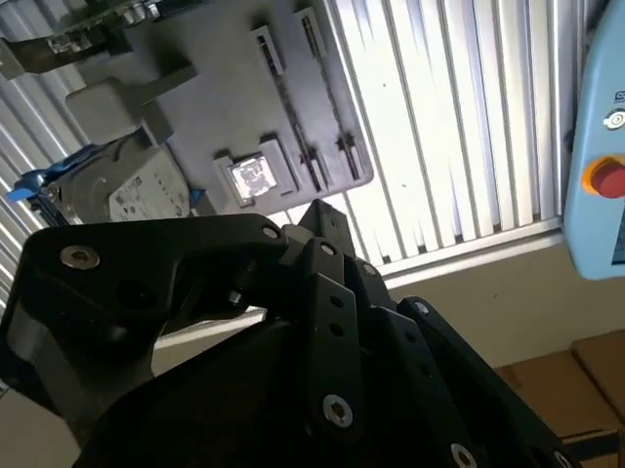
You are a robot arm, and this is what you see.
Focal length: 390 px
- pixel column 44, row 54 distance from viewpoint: 232 millimetres
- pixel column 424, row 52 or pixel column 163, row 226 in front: pixel column 163, row 226
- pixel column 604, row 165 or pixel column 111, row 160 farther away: pixel column 604, row 165
